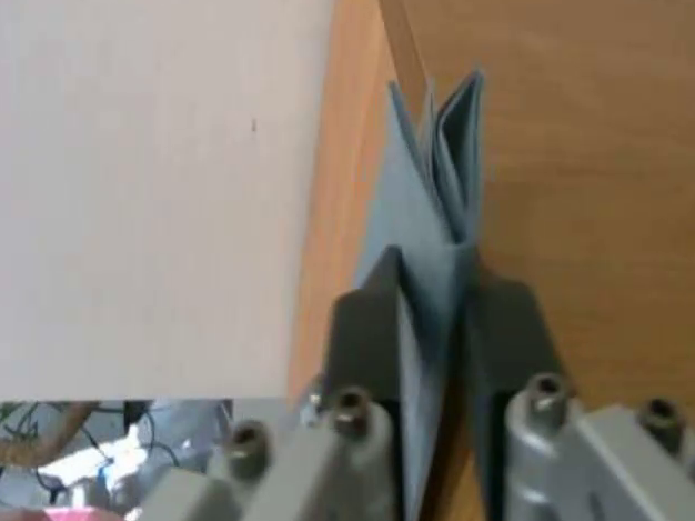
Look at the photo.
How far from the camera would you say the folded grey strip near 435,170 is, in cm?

13.5

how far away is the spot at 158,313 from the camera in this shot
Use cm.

50.8

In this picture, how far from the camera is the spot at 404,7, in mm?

235

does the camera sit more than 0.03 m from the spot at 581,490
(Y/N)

Y.

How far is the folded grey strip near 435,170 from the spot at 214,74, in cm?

28.7

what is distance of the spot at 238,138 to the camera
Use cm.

41.6

